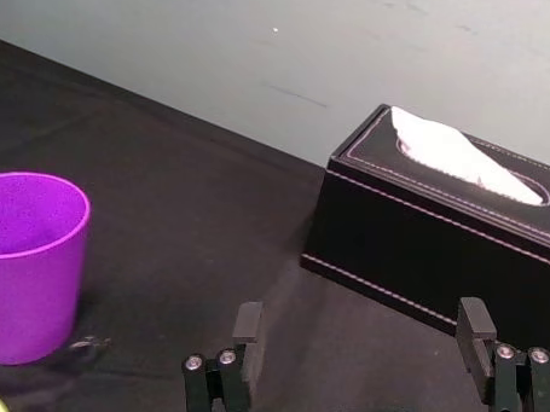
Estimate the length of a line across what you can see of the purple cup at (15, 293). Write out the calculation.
Actual size ~ 9.7 cm
Opposite edges: (15, 172), (15, 364)
Size in the image = 364 - 172 = 192 px
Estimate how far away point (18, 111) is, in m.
0.439
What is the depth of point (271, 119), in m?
0.785
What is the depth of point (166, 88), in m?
0.837
